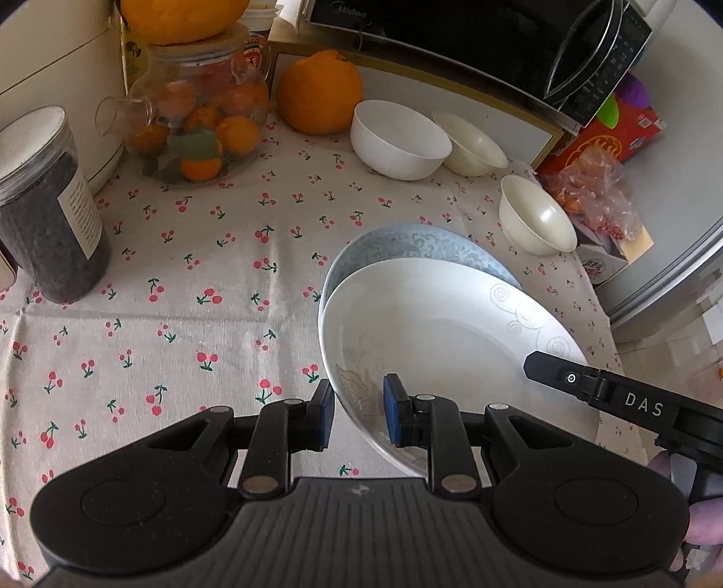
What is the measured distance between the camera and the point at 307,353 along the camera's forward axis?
21.3cm

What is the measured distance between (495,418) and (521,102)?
0.558m

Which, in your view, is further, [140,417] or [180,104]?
[180,104]

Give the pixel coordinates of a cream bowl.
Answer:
[475,144]

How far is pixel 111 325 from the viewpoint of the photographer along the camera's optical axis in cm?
17.7

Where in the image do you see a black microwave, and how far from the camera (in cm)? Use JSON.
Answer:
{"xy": [475, 40], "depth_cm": 28.5}

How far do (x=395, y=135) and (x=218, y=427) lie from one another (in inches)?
13.98

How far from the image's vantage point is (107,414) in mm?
152

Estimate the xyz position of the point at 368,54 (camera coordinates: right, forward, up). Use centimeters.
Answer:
(1.3, 33.8, 31.9)

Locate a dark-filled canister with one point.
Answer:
[49, 208]

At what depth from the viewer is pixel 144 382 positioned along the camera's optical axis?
0.170 metres

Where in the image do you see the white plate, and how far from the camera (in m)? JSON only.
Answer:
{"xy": [452, 326], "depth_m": 0.209}

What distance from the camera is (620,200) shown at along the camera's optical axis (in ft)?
1.681

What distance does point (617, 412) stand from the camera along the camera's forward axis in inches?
4.65

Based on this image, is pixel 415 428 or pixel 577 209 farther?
pixel 577 209

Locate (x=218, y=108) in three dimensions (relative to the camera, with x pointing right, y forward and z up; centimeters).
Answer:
(-11.5, 22.4, 16.2)

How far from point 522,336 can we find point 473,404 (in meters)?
0.066

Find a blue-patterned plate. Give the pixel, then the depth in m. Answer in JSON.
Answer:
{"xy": [406, 244], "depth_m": 0.251}

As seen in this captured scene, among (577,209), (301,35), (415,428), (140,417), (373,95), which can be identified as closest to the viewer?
(415,428)

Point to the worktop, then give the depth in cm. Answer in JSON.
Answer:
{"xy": [203, 281], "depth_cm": 21.3}

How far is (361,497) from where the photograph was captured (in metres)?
0.056

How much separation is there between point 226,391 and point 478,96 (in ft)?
1.594

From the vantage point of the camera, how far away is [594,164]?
55.0 cm
